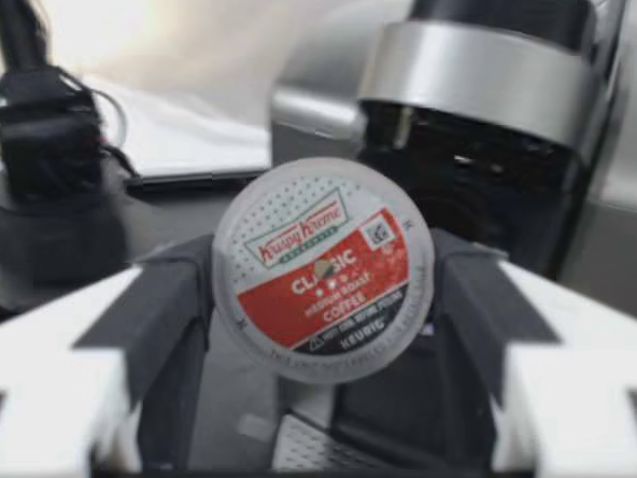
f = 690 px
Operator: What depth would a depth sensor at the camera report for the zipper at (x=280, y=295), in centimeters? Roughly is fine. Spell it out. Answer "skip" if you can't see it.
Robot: skip
Operator: depth from camera for the spot at pixel (x=80, y=375)
Answer in centimeters. Roughly is fine. Spell it out.
Robot: seven centimetres
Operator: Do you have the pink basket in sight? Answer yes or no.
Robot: no
Operator: Which is further into the scene, the spot at pixel (x=338, y=248) or the spot at pixel (x=377, y=125)?
Robot: the spot at pixel (x=377, y=125)
Operator: Find the distance between the capsule at (x=324, y=272) and the spot at pixel (x=167, y=174). Answer in centimeters. Roughly is fine. Spell it out. Answer "skip" if you can't see it.
Robot: sixty-nine centimetres
